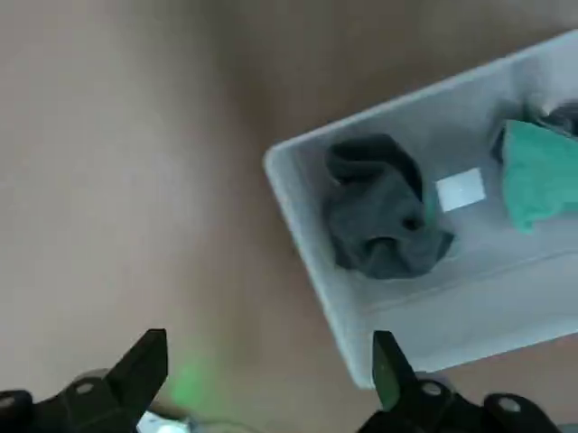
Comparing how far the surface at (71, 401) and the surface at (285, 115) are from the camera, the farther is the surface at (285, 115).
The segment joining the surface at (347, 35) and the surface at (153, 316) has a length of 0.375 m.
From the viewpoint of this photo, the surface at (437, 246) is 0.310 m away.
